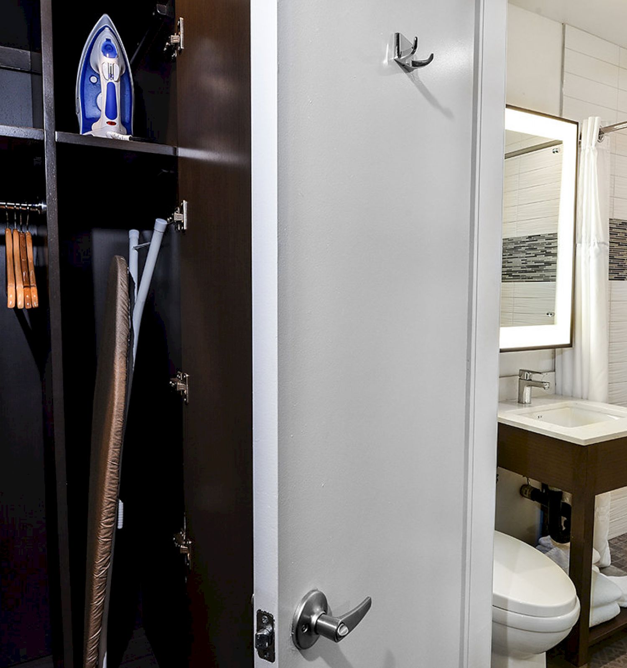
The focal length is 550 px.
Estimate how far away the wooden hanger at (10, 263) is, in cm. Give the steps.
Edges: (9, 228), (11, 308)
Physical size ≈ 21.1 cm
Size in the image = √((11 − 9)² + (308 − 228)²) = 80 px
Depth = focal length × physical size ÷ size in the image = 550 × 21.1 ÷ 80 = 145.1 cm
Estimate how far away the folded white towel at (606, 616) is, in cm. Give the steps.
Edges: (589, 617), (620, 611)
Physical size ≈ 11.9 cm
Size in the image = √((620 − 589)² + (617 − 611)²) = 32 px
Depth = focal length × physical size ÷ size in the image = 550 × 11.9 ÷ 32 = 204.5 cm
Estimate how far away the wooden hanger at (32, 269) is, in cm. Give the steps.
Edges: (28, 231), (35, 307)
Physical size ≈ 20.6 cm
Size in the image = √((35 − 28)² + (307 − 231)²) = 76 px
Depth = focal length × physical size ÷ size in the image = 550 × 20.6 ÷ 76 = 149.1 cm
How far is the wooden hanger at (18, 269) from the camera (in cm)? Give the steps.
Edges: (15, 229), (20, 308)
Physical size ≈ 21.1 cm
Size in the image = √((20 − 15)² + (308 − 229)²) = 79 px
Depth = focal length × physical size ÷ size in the image = 550 × 21.1 ÷ 79 = 146.9 cm
